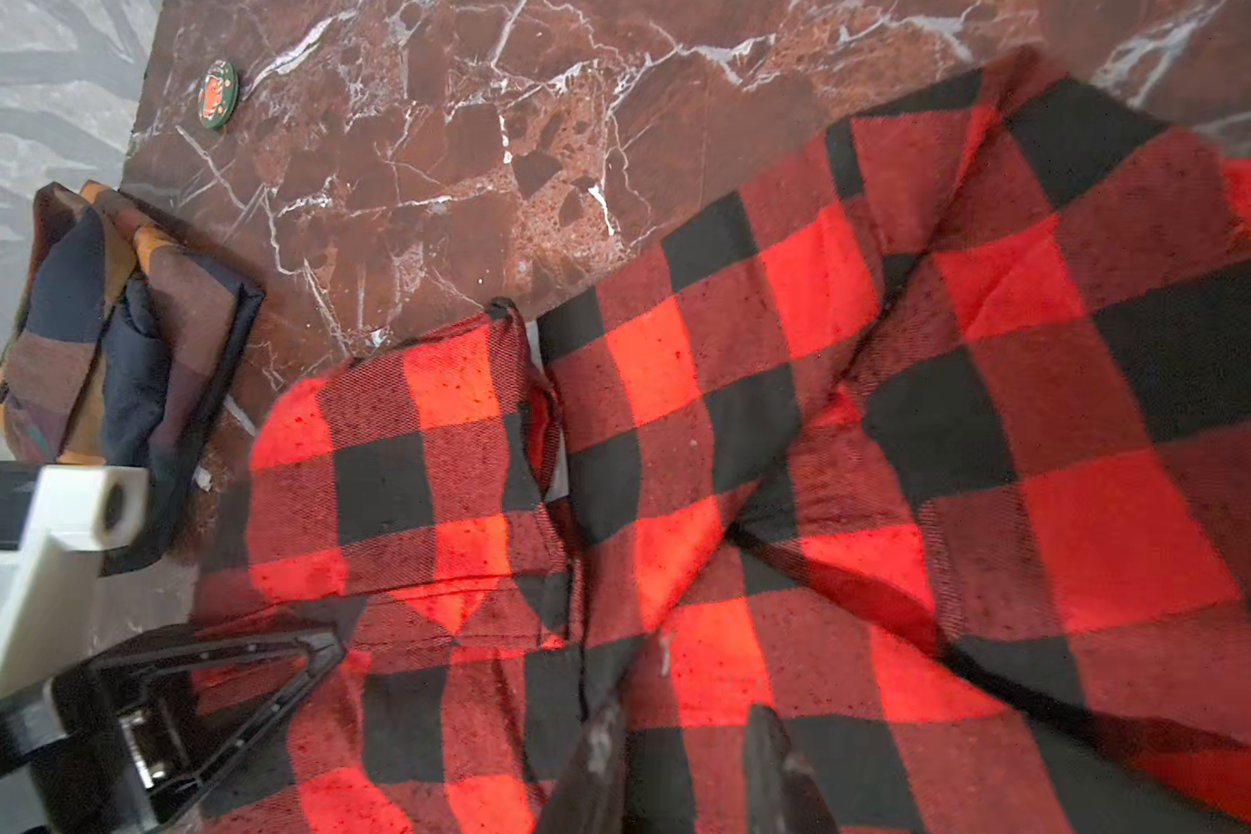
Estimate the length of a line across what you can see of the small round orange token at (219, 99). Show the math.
Real size ~ 4.9 cm
Endpoints: (219, 60), (219, 129)
Apparent size = 129 - 60 = 69 px
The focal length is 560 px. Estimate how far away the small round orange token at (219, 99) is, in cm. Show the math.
Depth = focal length * real size / apparent size = 560 * 4.9 / 69 = 39.8 cm
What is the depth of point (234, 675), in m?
0.243
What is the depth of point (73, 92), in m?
0.505
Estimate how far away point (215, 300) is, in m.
0.356
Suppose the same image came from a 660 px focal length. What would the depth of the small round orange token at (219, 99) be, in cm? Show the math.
Depth = focal length * real size / apparent size = 660 * 4.9 / 69 = 46.9 cm
